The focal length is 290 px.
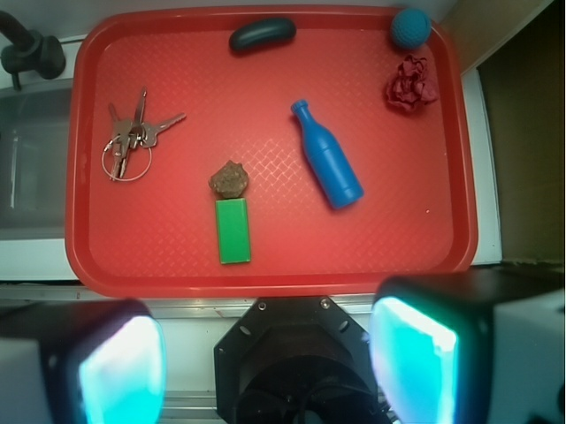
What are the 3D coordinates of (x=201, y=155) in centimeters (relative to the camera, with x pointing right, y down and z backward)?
(-7.0, -6.3, -30.0)

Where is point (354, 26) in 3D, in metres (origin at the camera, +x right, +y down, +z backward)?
(0.094, -0.209, -0.310)

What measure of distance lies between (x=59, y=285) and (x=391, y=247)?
1.148ft

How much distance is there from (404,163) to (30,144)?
1.357 ft

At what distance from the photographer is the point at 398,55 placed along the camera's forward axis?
31.1 centimetres

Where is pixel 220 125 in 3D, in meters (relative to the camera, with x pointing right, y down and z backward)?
(-0.050, -0.094, -0.303)

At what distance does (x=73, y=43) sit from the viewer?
0.316 m

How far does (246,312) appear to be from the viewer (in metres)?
0.272

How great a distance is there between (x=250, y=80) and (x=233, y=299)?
0.746 feet

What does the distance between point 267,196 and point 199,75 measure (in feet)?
0.491

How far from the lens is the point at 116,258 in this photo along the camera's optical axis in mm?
291

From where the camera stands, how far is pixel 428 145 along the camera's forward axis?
0.305 meters

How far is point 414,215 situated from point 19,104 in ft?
1.514

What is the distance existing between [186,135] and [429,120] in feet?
0.854

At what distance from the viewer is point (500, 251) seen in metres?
0.301

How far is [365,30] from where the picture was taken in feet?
1.025

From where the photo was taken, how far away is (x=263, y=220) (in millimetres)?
296

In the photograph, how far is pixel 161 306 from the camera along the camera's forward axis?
28.9 cm
